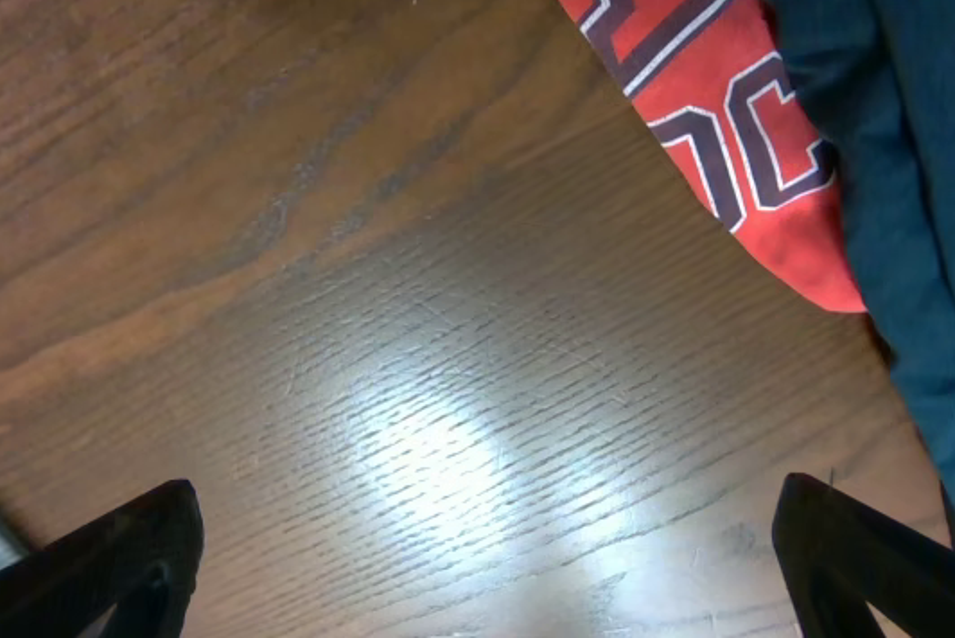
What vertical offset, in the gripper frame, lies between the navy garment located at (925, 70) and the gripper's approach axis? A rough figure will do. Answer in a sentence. Offset is 66 mm up.
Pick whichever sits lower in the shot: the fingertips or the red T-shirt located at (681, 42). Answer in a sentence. The fingertips are lower in the shot.
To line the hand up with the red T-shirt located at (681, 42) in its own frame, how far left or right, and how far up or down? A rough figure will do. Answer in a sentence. You'd move 60 mm right and 73 mm up.
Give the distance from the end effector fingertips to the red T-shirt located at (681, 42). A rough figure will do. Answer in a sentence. That's about 157 mm.
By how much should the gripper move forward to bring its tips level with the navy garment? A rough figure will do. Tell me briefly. 98 mm from the fingertips.
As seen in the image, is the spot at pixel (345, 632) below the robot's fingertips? Yes.
